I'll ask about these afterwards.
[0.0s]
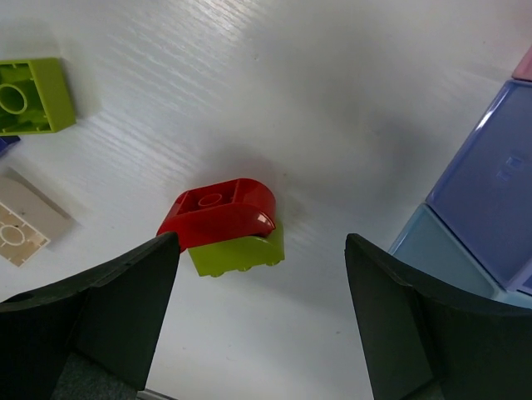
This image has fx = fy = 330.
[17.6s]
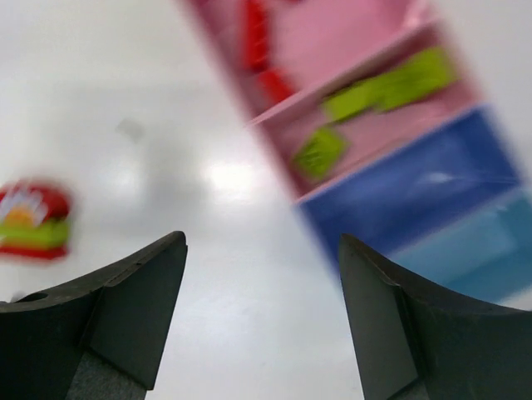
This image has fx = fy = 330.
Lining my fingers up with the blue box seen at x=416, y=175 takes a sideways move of 14.5 cm to the right.
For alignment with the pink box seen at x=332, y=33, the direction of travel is right.
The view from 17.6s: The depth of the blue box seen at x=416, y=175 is 32.0 cm.
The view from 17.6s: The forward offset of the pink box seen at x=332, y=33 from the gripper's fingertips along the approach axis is 24.6 cm.
